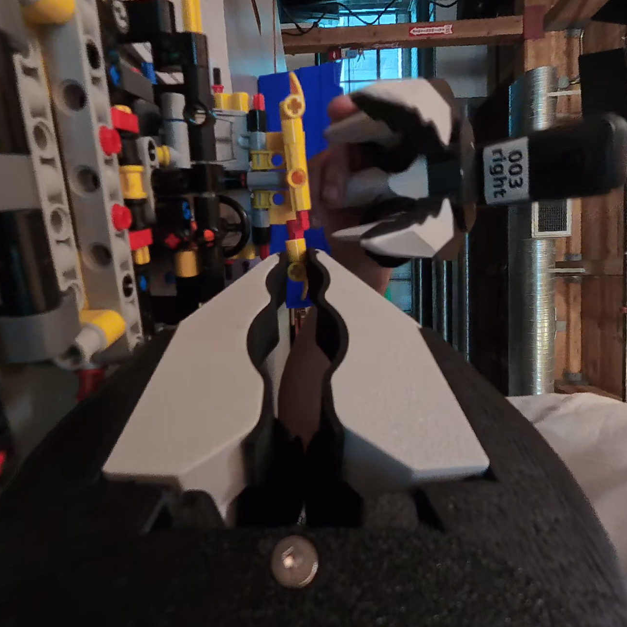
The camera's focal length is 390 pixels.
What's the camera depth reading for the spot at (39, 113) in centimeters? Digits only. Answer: 7.1
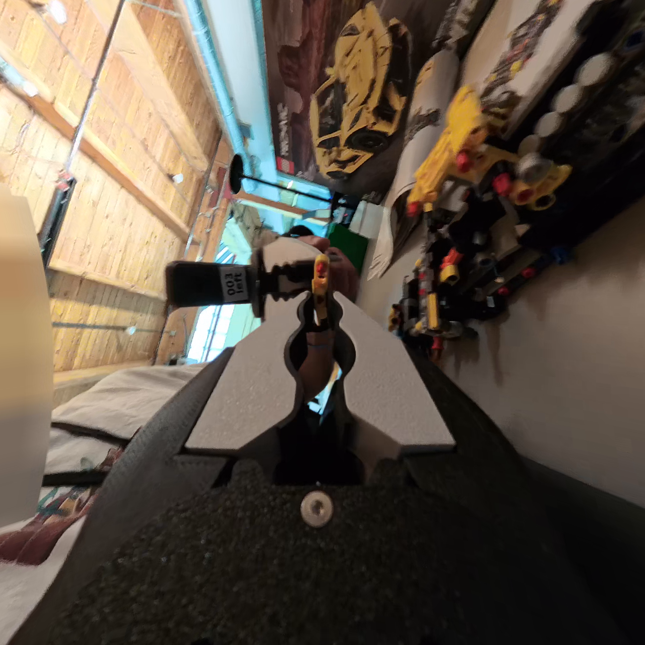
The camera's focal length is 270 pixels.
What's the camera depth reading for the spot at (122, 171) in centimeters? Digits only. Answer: 302.5
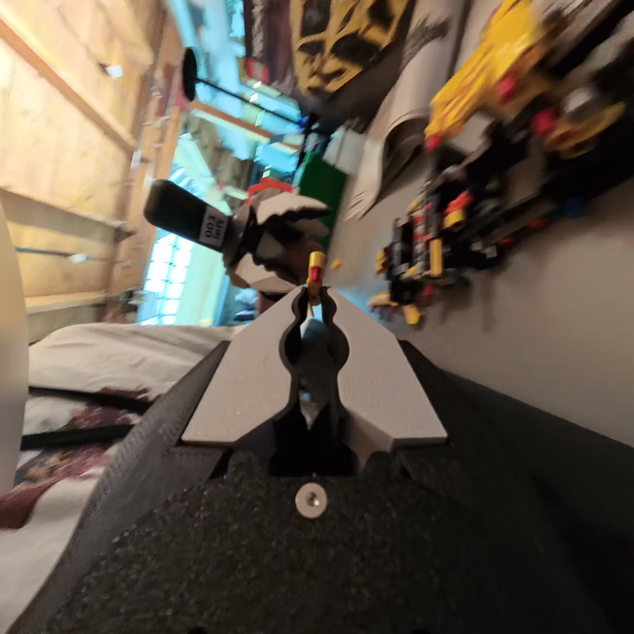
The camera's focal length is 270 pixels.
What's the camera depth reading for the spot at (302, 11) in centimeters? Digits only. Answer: 37.8
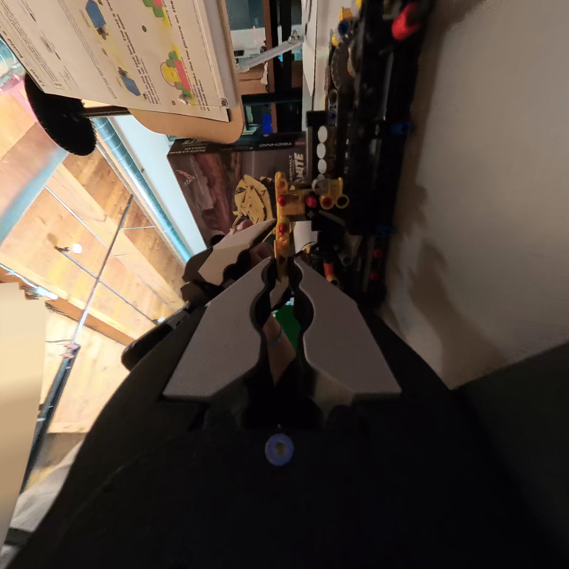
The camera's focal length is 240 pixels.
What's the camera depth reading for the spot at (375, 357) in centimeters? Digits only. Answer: 7.4
